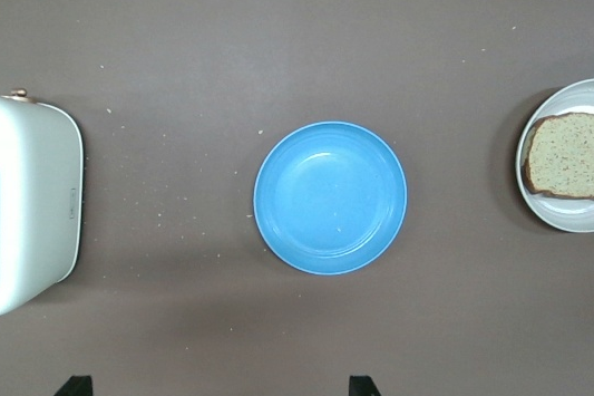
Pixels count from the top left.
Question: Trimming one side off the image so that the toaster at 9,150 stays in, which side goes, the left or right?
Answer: Right.

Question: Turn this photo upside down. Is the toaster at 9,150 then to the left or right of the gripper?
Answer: Right.

